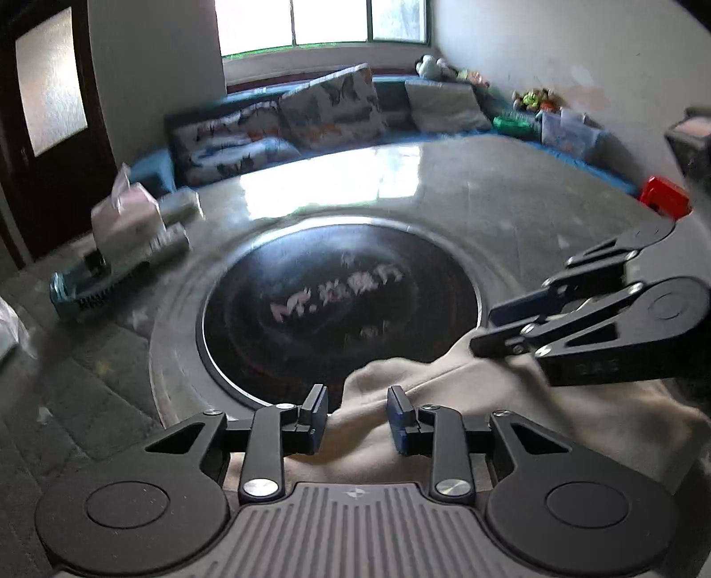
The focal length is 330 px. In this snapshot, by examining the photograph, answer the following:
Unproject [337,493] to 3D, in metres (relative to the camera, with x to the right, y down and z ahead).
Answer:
(-0.004, 0.036, 0.058)

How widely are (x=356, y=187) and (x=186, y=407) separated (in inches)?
13.80

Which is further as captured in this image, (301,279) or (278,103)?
(278,103)

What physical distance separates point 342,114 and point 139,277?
1828mm

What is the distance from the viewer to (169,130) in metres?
1.441

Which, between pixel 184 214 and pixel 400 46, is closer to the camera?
pixel 184 214

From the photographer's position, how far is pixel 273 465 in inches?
2.76

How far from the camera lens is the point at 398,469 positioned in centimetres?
13.8

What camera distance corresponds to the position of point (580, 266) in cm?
18.1

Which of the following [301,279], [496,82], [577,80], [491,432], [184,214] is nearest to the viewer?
[491,432]

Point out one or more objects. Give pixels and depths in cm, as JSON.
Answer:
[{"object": "cream garment", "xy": [466, 399], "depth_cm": 16.4}]

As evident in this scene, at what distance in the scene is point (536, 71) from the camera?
1.707 meters

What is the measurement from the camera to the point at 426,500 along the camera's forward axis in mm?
56

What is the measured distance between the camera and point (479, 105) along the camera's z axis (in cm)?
211.4

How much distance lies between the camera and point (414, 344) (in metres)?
0.226

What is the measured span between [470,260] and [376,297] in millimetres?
102

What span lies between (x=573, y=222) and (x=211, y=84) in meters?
2.049

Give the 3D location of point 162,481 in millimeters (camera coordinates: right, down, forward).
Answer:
(-41, 36, 54)
